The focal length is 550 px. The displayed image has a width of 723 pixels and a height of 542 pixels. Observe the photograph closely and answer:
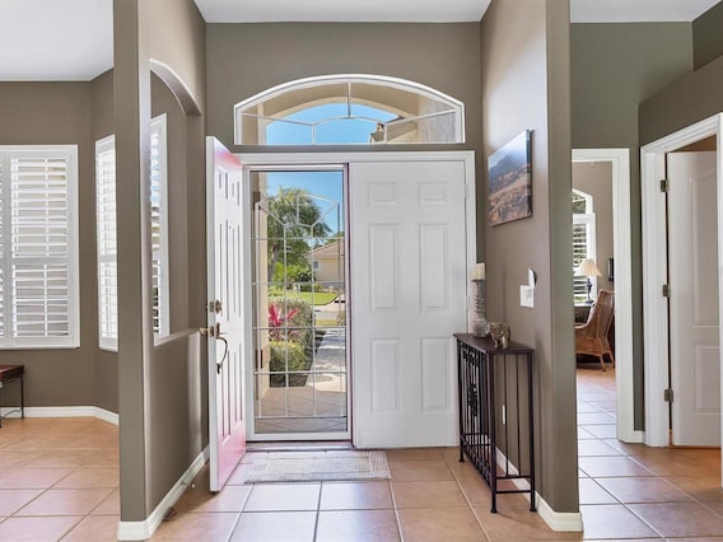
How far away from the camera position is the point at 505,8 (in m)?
3.50

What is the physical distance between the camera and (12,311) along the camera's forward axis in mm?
5064

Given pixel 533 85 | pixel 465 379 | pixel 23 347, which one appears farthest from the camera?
pixel 23 347

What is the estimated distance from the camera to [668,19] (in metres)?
4.10

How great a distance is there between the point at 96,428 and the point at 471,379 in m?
3.25

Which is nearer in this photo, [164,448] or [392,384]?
[164,448]

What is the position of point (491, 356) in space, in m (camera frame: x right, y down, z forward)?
(0.73, 0.48, 3.08)

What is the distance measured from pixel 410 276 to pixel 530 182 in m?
1.31

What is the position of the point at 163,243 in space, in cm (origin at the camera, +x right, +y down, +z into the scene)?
(-151, -21, 417)

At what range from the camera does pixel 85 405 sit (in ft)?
16.7

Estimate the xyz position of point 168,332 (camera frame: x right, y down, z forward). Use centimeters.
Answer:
(-146, 47, 416)

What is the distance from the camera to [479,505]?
119 inches

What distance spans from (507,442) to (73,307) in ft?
13.1

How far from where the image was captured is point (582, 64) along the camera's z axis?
4.13 meters

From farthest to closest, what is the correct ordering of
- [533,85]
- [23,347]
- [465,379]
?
[23,347] > [465,379] > [533,85]

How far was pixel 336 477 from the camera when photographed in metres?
3.49

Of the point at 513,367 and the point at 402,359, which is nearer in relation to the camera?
the point at 513,367

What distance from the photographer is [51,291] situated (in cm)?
506

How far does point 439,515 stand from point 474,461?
0.75 m

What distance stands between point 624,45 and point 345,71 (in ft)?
6.88

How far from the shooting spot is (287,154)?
4124 mm

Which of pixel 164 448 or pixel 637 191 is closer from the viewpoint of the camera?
pixel 164 448

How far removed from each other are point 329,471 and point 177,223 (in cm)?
210
